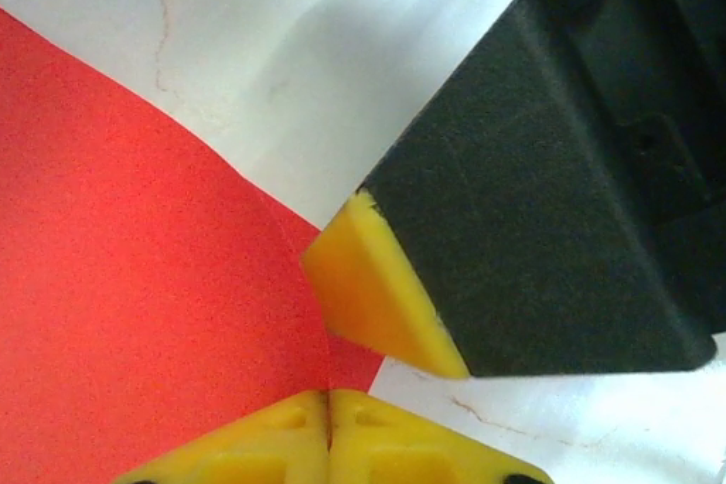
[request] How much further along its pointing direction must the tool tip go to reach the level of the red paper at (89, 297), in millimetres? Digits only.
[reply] 35
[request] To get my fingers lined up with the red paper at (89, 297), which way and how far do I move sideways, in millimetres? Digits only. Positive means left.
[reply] 54
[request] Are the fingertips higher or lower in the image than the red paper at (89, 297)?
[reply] lower
